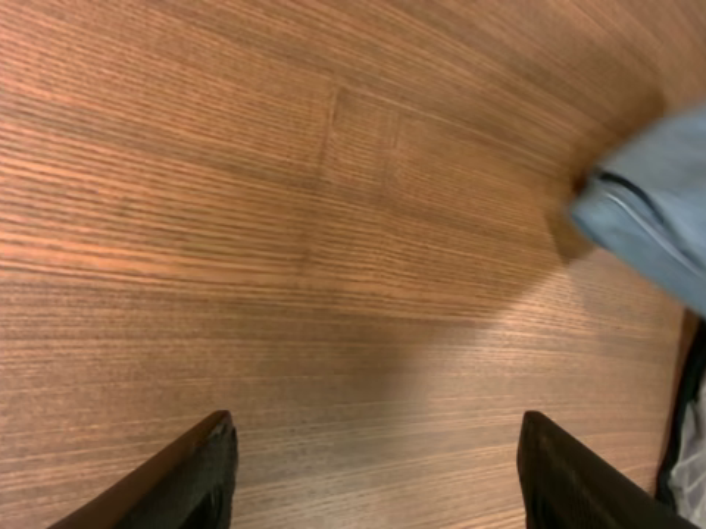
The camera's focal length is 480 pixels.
Which one is less deep in the scene, the surface at (552, 465) or the surface at (475, 357)? The surface at (552, 465).
Please estimate how far the surface at (544, 394) lies from the surface at (475, 357). (in m) 0.083 m.
If I'm looking through this camera, how far away is the surface at (327, 348)? (in m) 0.227 m.
distance from camera to the surface at (447, 362)? (in m) 0.272 m.
Which is the more faraway one, the surface at (544, 394) or the surface at (656, 172)? The surface at (544, 394).
How long would a straight line from the surface at (447, 362) to the surface at (241, 275) be? (in m) 0.133 m.
For this image, determine the depth of the surface at (241, 275). (in m) 0.201 m.
